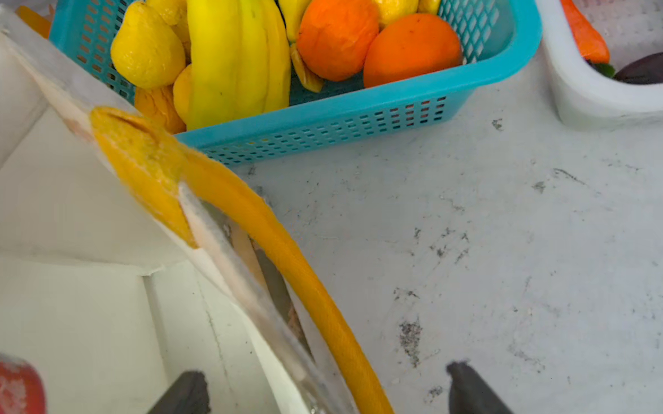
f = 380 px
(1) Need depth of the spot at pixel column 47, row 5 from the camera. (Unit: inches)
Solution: ~19.2in
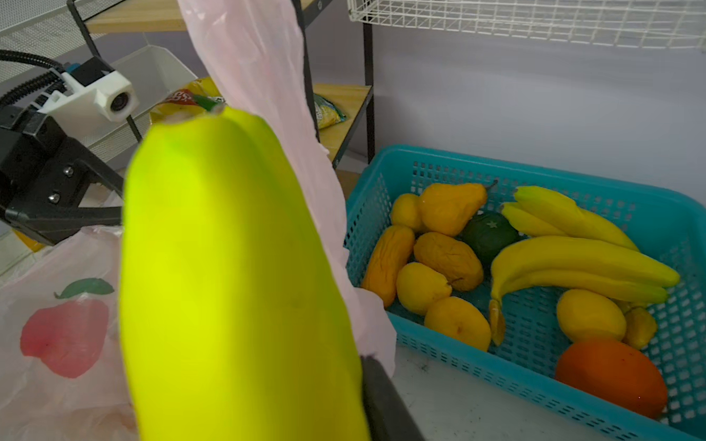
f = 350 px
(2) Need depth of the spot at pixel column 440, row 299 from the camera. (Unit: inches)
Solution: ~17.2in
